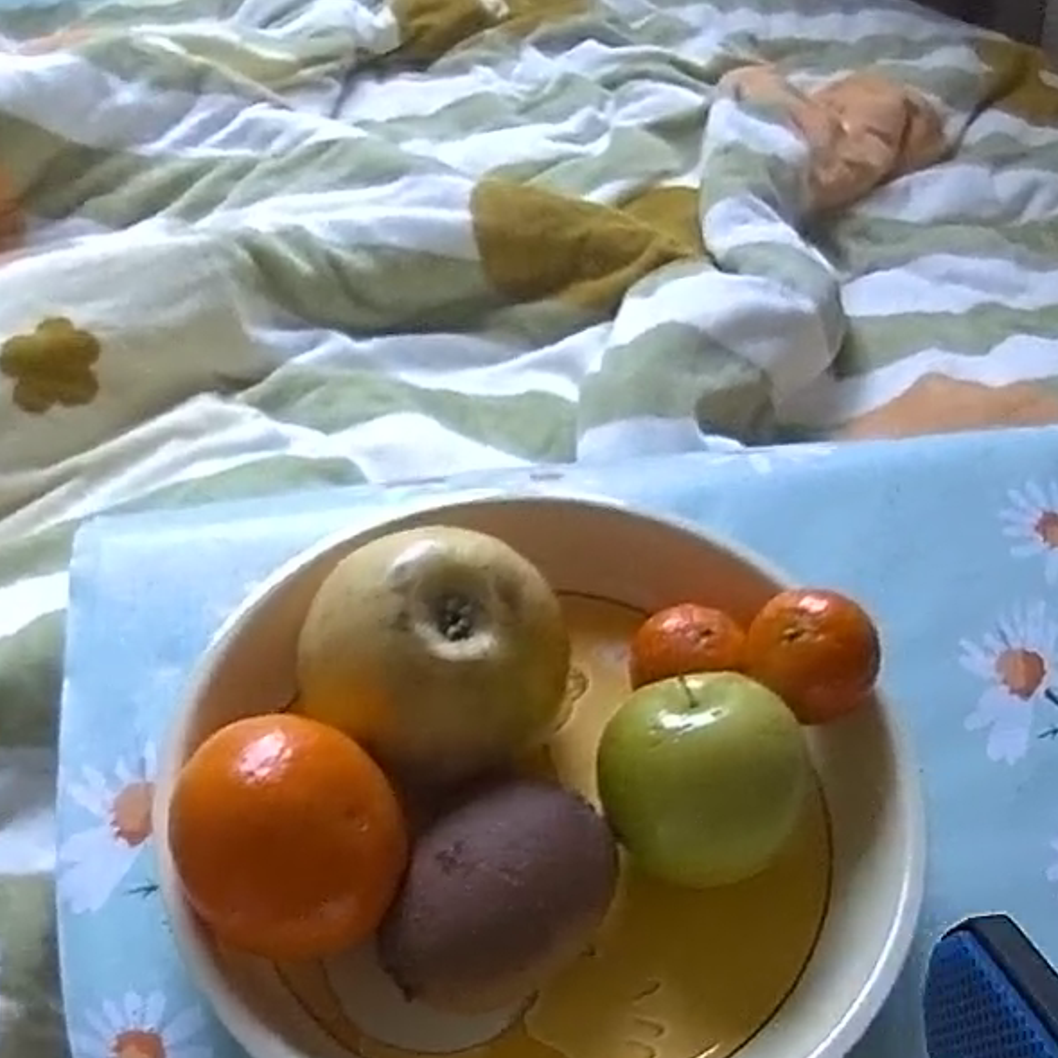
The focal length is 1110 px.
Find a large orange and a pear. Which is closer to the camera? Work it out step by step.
Large orange: at (286, 836), depth ≈ 23.8 cm
Pear: at (433, 652), depth ≈ 26.5 cm
Compare the depths: 23.8 < 26.5
Closer: large orange
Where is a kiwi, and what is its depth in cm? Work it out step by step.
Pixel: (496, 890)
Edges: (394, 978), (599, 814)
Span in the image = sqrt((599 - 394)^2 + (978 - 814)^2) = 263 px
True span ≈ 6.3 cm
Depth = focal length * true span / span in the image = 1110 * 6.3 / 263 = 26.6 cm
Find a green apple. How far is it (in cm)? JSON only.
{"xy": [703, 773], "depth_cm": 25.6}
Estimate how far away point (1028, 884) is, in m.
0.293
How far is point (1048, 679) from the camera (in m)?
0.340
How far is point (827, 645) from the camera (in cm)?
27.8
